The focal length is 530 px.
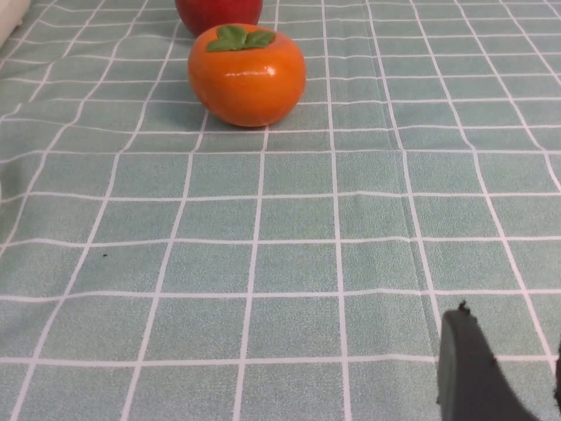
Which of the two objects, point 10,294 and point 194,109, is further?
point 194,109

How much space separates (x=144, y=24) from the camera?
0.547 meters

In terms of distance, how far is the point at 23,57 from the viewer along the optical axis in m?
0.500

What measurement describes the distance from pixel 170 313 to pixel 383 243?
4.82 inches

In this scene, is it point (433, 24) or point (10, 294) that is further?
point (433, 24)

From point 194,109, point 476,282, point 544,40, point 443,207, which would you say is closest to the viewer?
point 476,282

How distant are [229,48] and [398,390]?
0.250 metres

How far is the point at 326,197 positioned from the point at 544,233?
129mm

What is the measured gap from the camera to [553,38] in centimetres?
48.7

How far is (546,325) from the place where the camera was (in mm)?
252

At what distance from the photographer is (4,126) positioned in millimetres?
401

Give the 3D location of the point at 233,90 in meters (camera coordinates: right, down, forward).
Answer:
(-0.031, -0.081, 0.362)

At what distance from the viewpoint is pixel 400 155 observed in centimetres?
36.2

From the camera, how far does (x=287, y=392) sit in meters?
0.235

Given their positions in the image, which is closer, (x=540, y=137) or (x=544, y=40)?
(x=540, y=137)

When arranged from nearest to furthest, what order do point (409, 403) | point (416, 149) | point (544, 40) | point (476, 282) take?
point (409, 403), point (476, 282), point (416, 149), point (544, 40)

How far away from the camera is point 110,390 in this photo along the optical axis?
241 mm

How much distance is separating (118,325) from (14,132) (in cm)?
20.3

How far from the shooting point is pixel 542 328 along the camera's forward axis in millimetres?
251

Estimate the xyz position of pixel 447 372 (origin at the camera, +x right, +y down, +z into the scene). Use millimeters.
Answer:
(30, 29, 93)

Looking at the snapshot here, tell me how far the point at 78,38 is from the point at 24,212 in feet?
0.850

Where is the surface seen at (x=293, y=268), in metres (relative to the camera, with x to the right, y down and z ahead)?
(0.007, 0.032, 0.289)

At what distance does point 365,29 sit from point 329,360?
37.5 centimetres
